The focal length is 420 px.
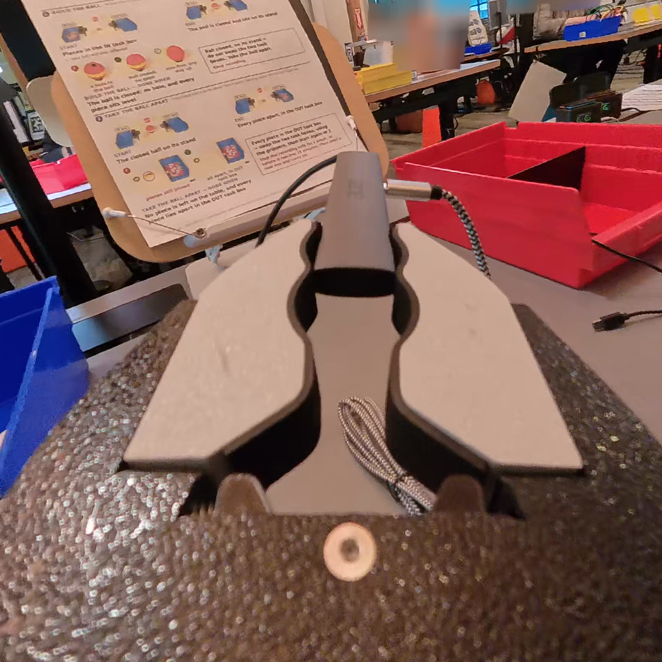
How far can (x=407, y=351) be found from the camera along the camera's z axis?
0.082 m

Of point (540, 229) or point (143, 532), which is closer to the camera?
point (143, 532)

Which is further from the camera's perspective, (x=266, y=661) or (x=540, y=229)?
(x=540, y=229)

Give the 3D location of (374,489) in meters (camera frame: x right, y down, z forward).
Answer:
(0.027, 0.092, 0.275)

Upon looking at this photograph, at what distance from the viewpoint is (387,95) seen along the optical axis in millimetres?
1742

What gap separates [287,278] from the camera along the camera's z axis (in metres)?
0.100

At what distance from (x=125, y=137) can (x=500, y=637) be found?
0.496 meters

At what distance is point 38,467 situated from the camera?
0.223ft

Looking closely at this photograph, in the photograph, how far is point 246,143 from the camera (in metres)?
0.459

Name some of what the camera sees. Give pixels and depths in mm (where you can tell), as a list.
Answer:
- instruction board (178, 65): 440 mm
- braided cable (471, 234)
- grey hub (356, 190): 144 mm
- red bin (557, 195): 336 mm
- thin black cable (614, 321)

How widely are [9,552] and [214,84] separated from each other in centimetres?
50.8

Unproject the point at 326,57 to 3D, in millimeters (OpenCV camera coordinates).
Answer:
(-7, -358, 496)

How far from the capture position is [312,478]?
11.51 inches

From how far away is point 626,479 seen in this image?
0.062m

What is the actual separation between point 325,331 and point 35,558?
36.9cm

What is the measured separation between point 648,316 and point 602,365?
7.7 cm

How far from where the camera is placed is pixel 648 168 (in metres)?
0.438
